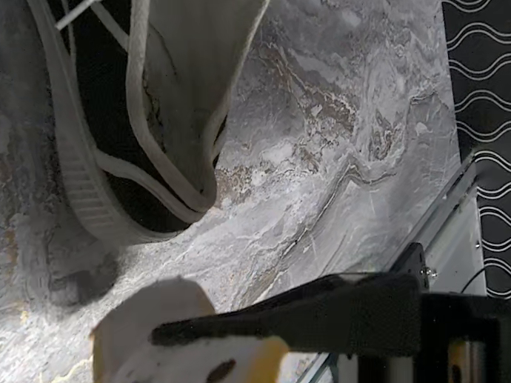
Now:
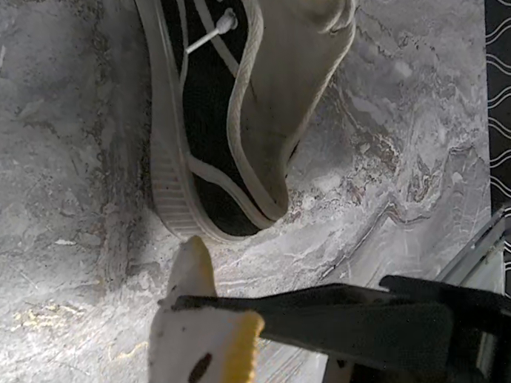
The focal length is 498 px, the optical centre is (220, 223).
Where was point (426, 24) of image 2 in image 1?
out of view
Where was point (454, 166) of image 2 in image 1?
[416, 116]
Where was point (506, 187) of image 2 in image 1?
[474, 130]
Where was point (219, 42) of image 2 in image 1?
[102, 11]
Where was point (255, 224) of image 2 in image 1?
[180, 218]
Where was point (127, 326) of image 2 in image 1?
[59, 346]
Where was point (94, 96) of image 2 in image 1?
out of view
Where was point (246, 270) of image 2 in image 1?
[195, 262]
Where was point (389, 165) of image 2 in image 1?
[346, 125]
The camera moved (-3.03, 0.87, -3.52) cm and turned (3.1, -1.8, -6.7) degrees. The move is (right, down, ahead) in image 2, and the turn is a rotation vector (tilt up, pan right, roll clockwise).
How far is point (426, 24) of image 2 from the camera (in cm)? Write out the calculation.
Same point in image 1: out of view, so can't triangulate
Depth ≈ 50.6 cm
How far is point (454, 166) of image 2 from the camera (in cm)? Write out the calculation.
Same point in image 1: (416, 116)
Lens distortion: small, but non-square pixels can throw off triangulation
Depth ≈ 58.9 cm
